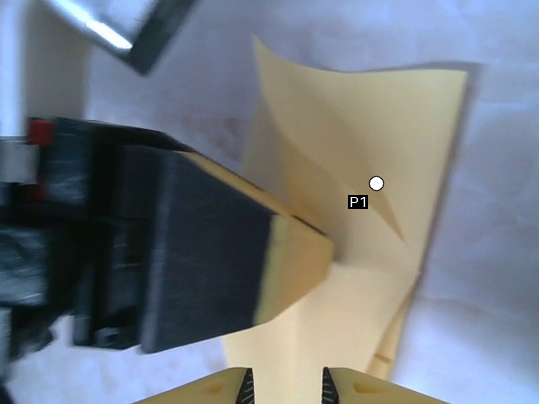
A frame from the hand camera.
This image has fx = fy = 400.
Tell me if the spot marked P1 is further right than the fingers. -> Yes
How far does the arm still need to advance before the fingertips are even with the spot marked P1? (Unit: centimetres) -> 7.3 cm
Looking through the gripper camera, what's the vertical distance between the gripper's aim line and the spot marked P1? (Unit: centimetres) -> Up by 2.6 cm
